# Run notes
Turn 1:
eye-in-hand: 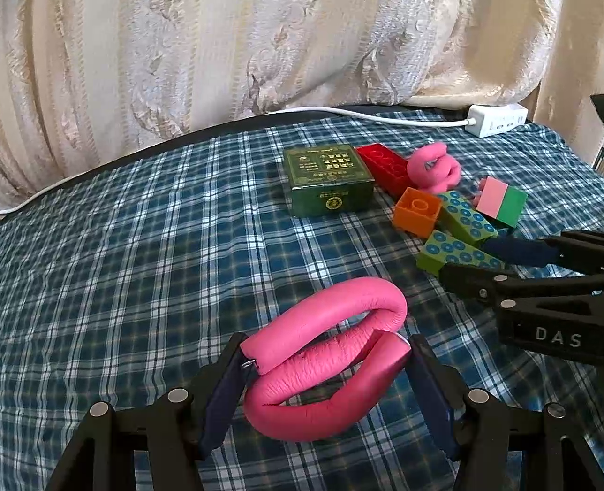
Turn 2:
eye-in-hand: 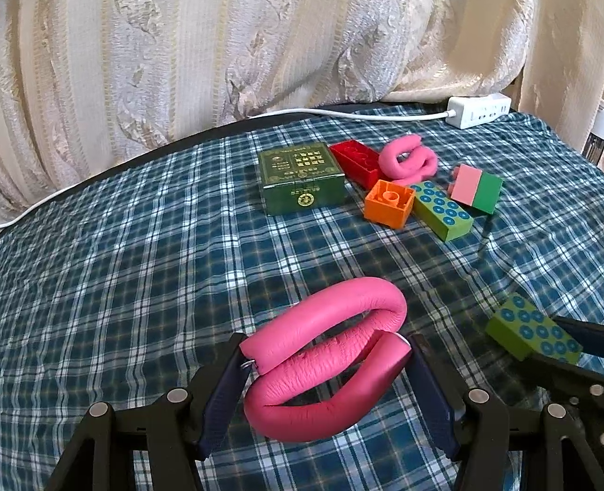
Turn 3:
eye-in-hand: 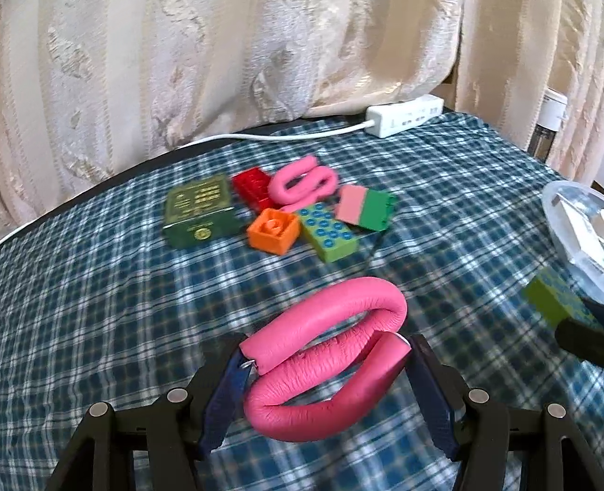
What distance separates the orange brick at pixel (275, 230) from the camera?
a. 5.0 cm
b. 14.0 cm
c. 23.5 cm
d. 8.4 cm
c.
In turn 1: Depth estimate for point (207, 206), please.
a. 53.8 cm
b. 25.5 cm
b.
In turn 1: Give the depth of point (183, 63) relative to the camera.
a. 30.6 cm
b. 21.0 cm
a.
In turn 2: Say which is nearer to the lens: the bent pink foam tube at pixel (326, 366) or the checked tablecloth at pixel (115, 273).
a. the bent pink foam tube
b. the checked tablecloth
a.
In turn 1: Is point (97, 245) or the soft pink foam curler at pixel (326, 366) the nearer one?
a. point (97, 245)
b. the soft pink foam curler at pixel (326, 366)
b.
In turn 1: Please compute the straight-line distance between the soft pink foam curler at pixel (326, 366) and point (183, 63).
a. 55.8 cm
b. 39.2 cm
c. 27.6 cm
b.
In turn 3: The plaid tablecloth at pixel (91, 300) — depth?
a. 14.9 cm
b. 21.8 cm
b.
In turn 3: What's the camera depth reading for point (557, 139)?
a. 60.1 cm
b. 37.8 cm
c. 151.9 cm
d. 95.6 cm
a.
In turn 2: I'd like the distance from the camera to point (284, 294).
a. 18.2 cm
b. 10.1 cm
a.
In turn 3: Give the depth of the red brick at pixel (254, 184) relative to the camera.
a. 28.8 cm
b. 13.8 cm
a.
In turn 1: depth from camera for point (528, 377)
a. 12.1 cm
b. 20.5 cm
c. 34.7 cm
a.
